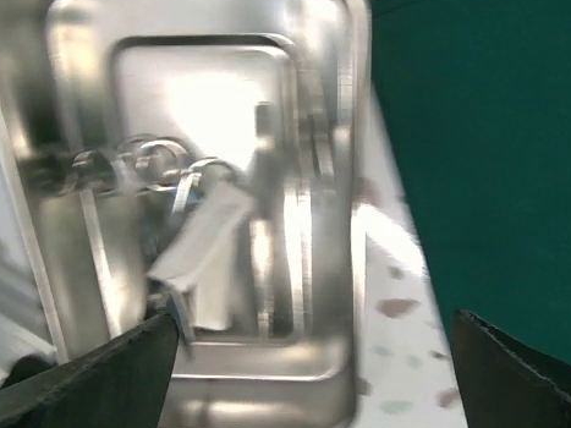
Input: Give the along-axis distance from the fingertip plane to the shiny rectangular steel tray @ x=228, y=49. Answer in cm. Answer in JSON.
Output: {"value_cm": 13.9}
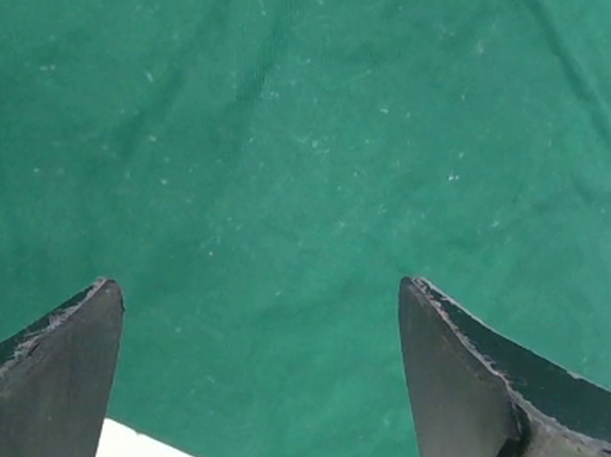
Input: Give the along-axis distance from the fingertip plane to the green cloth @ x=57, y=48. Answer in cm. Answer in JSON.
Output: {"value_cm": 10.9}
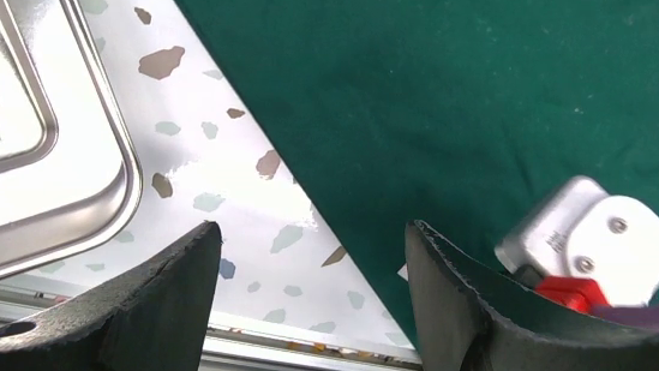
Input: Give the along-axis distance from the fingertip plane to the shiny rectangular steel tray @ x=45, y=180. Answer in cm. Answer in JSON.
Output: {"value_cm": 5.3}
